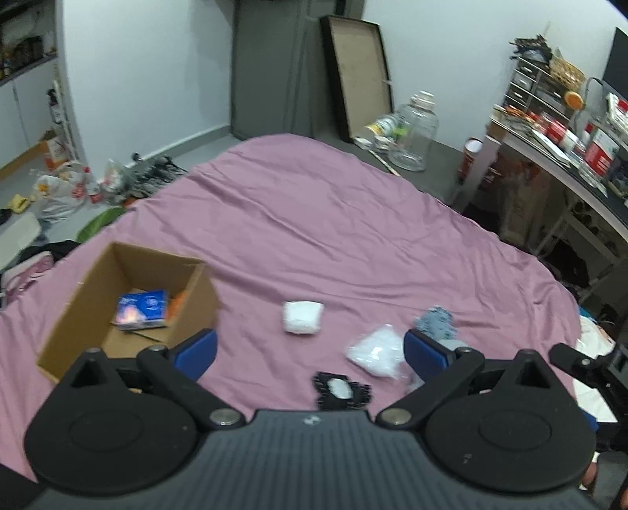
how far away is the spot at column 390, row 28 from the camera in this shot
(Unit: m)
0.796 meters.
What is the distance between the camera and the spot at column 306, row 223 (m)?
0.506 meters.
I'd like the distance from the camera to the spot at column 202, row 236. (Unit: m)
0.462 meters.
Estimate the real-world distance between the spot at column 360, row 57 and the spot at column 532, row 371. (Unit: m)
1.024 meters.
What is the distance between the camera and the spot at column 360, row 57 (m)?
0.795 meters.
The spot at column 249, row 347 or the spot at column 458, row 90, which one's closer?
The spot at column 249, row 347.
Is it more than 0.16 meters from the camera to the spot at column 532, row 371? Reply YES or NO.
NO.
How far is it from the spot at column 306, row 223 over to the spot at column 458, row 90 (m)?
0.811 meters.
